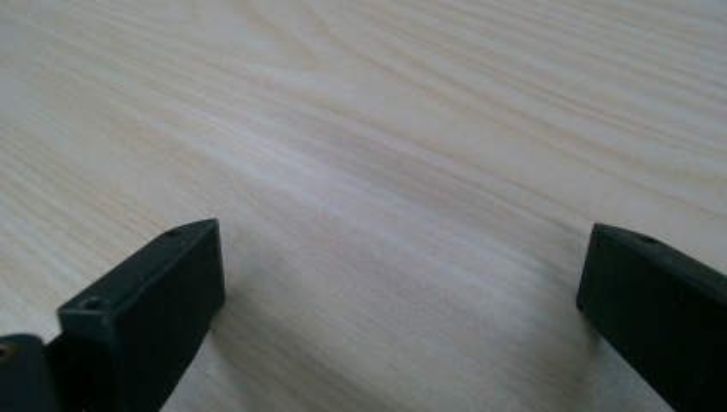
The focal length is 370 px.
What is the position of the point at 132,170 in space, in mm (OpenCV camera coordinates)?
(-72, -11, 116)

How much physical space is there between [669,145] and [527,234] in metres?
0.061

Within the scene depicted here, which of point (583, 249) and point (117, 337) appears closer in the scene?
point (117, 337)

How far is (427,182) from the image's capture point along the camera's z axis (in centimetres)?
11.4

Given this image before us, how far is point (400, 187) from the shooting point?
0.113m

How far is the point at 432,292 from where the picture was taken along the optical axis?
3.88 inches

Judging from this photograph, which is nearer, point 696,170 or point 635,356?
point 635,356

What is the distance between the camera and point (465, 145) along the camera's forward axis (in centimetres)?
12.0

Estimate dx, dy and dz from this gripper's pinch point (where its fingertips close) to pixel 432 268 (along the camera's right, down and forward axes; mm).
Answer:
(10, 11, -11)

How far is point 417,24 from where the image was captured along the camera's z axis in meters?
0.147

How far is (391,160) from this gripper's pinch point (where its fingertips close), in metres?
0.021

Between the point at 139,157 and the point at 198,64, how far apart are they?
4.2 cm

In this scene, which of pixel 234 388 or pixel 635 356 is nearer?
pixel 635 356

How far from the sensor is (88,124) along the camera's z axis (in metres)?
0.124

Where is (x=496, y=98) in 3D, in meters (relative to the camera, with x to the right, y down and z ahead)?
(0.046, -0.037, 0.129)

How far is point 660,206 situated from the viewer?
0.110 metres

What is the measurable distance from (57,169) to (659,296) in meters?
0.157

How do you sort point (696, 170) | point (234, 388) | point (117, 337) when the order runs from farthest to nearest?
1. point (696, 170)
2. point (234, 388)
3. point (117, 337)

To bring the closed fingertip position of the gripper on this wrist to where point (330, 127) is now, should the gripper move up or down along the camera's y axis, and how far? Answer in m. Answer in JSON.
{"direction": "up", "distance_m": 0.032}

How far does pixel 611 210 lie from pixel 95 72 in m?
0.180

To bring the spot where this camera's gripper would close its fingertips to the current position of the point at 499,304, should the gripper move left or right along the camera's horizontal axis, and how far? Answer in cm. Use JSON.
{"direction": "right", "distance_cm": 2.7}

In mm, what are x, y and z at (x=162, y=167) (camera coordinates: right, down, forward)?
(-63, -12, 116)

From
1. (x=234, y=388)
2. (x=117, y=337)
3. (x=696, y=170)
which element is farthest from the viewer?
(x=696, y=170)

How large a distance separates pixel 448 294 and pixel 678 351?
0.158ft

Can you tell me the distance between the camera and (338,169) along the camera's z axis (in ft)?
0.381

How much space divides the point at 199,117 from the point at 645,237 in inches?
5.02

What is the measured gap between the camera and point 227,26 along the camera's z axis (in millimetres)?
147
